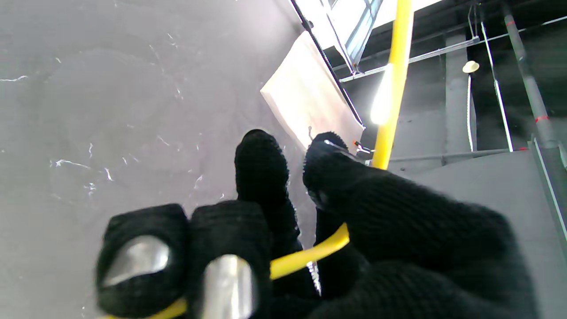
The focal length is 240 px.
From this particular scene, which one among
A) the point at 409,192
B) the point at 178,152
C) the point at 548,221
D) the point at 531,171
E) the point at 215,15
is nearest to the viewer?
the point at 409,192

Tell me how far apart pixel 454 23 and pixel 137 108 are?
148.75 inches

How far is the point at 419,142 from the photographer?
2606mm

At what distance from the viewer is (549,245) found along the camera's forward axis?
1.167 metres

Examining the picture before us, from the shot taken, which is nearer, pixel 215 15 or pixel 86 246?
pixel 86 246

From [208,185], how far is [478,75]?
9.800ft

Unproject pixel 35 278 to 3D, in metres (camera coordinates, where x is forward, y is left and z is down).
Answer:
(0.328, 0.340, 0.163)

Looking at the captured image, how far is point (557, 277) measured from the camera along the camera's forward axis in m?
1.089

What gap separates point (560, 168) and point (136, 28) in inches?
81.56

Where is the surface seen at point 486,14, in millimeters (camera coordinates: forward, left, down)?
(2614, -2265, -1613)

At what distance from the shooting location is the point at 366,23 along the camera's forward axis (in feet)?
5.999

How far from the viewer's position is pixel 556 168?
1341 millimetres

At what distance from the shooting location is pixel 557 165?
134.0cm

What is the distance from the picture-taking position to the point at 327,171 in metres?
0.075

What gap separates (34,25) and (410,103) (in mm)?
3272

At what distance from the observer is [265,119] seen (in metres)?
0.698

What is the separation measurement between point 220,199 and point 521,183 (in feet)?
5.647

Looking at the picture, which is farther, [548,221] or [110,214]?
[548,221]

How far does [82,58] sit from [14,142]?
0.521 ft

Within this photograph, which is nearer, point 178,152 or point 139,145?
point 139,145

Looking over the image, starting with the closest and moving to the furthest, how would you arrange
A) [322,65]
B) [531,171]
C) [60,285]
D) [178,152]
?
1. [60,285]
2. [178,152]
3. [322,65]
4. [531,171]

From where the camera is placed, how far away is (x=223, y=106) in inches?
23.25

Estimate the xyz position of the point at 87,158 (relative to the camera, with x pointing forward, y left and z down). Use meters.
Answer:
(0.378, 0.304, -0.003)
